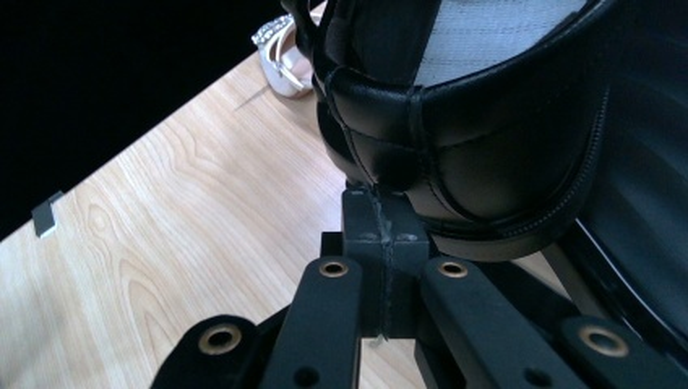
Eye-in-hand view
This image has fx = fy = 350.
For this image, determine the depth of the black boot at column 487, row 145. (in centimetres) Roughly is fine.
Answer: Estimated at 8 centimetres.
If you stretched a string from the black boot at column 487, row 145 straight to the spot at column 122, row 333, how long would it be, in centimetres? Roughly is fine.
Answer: Estimated: 33 centimetres.
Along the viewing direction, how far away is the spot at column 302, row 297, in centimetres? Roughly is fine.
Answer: It's 6 centimetres away.
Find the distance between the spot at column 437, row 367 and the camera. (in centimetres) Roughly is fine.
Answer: Around 7 centimetres.
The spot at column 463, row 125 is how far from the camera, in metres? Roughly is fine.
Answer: The camera is 0.07 metres from the spot at column 463, row 125.
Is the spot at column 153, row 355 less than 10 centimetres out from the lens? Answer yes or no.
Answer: no
